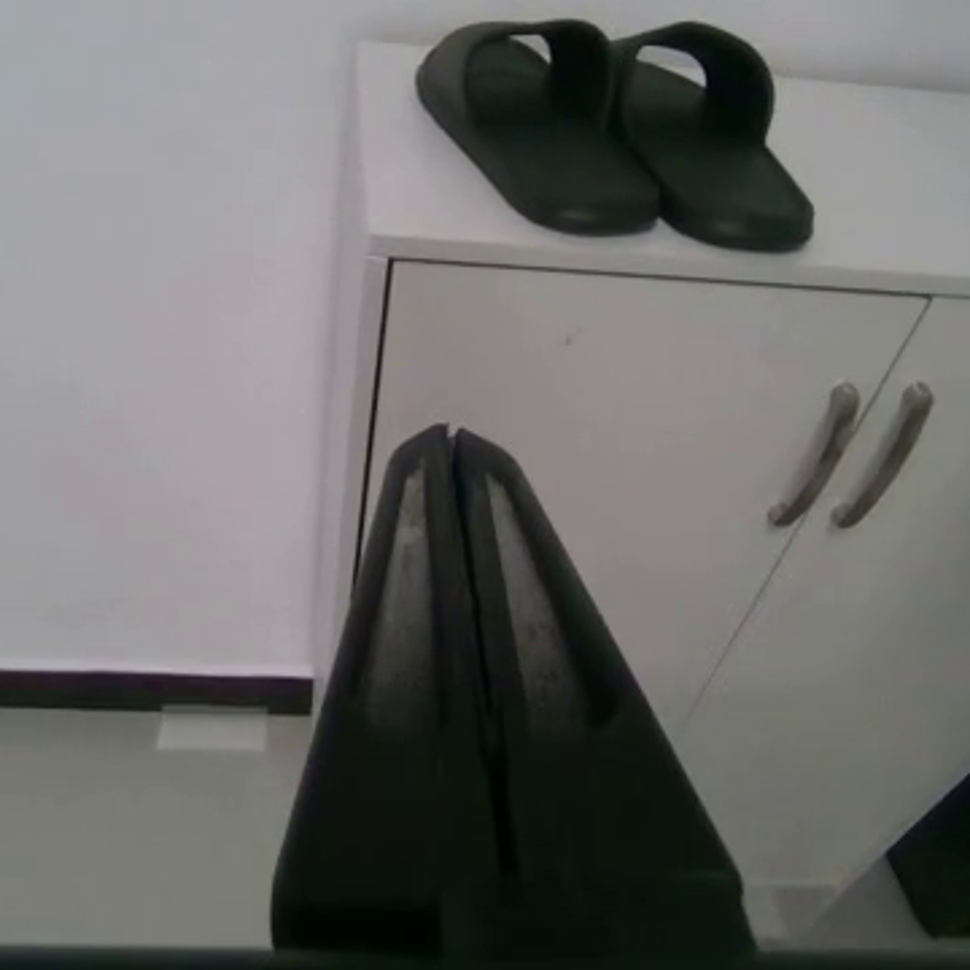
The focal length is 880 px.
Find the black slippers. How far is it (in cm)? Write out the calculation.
Position in the image: (615, 122)
Edge pixels: (424, 107), (767, 141)
Apparent size = sqrt((767 - 424)^2 + (141 - 107)^2) = 345 px
Actual size ≈ 14.8 cm
Depth = focal length * actual size / apparent size = 880 * 14.8 / 345 = 37.8 cm
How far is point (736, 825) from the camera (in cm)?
62.4
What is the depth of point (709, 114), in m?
0.39
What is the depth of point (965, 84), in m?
0.54
